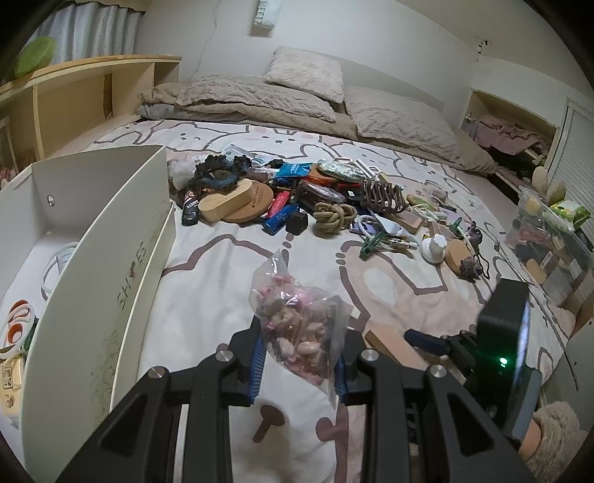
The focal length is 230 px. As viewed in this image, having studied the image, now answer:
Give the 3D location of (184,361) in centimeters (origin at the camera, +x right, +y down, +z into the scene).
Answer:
(-9.3, 9.0, 16.1)

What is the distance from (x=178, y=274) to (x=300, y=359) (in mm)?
192

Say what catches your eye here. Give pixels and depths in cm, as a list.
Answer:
- box (123, 260): 13.2 cm

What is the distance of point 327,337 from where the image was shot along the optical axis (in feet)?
0.310

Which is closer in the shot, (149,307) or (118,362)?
(118,362)

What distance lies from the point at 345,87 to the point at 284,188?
100.5 centimetres

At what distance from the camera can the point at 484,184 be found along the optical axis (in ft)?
2.969

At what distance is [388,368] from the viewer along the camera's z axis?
2.70 inches

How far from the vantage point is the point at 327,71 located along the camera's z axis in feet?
2.726

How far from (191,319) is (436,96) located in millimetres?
1785

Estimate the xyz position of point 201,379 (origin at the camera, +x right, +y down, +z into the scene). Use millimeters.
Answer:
(-32, 42, 65)

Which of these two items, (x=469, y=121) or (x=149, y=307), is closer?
(x=149, y=307)

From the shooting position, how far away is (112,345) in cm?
10.5

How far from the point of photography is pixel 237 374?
0.074m

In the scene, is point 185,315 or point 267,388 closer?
point 267,388

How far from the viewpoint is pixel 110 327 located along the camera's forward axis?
0.107 metres

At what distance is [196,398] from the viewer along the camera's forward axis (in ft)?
0.184

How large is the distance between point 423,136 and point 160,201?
3.841 feet
